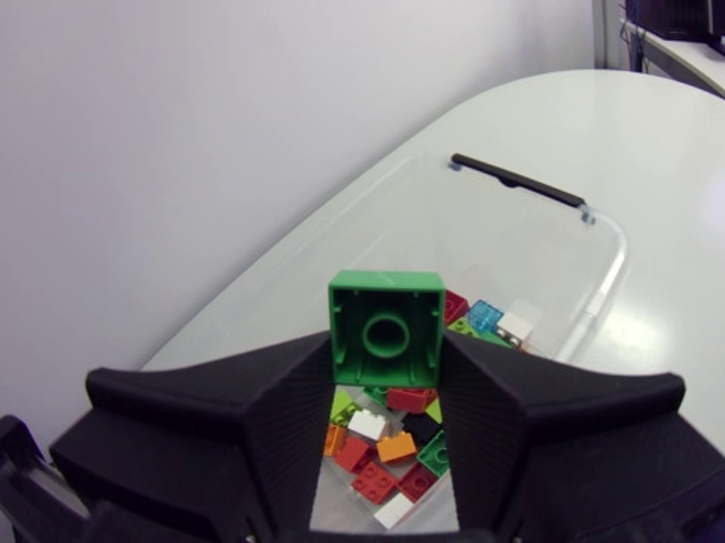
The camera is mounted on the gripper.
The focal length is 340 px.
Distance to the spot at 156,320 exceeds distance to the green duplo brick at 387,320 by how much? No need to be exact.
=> My estimate is 39 centimetres.
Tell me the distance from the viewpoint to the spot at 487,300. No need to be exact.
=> I'd estimate 32 centimetres.
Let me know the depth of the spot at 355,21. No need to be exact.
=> 44 centimetres from the camera.
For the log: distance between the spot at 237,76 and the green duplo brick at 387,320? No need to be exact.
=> It comes to 44 centimetres.
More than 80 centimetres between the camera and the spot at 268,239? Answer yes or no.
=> no
